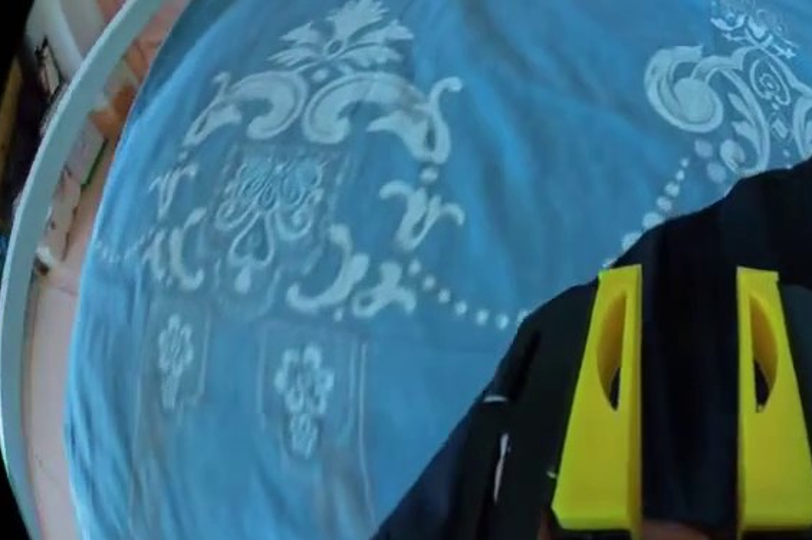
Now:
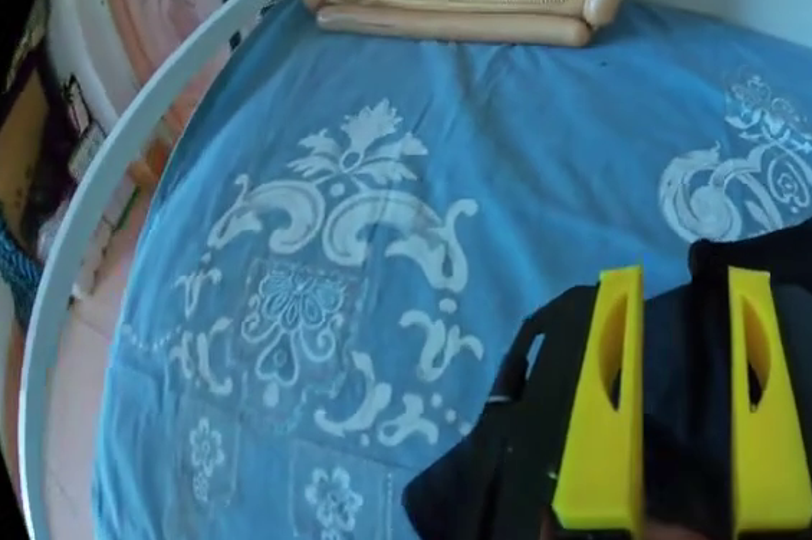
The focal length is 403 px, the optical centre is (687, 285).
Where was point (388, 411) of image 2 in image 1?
[364, 282]
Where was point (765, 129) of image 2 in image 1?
[748, 33]
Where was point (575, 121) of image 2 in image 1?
[562, 12]
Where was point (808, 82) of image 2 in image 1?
out of view
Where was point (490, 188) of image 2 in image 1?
[476, 68]
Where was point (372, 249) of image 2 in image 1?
[354, 126]
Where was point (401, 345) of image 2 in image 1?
[380, 216]
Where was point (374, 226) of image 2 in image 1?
[357, 104]
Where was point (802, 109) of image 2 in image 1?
[785, 21]
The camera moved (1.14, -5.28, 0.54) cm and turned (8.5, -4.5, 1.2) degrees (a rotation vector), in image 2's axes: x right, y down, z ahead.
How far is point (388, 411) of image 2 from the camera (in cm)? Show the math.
Match in image 1: (364, 282)
Lens distortion: too large to triangulate
Depth by eye ~ 22.7 cm
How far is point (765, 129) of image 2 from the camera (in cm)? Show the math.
Match in image 1: (748, 33)
Lens distortion: too large to triangulate
Depth by eye ~ 45.9 cm
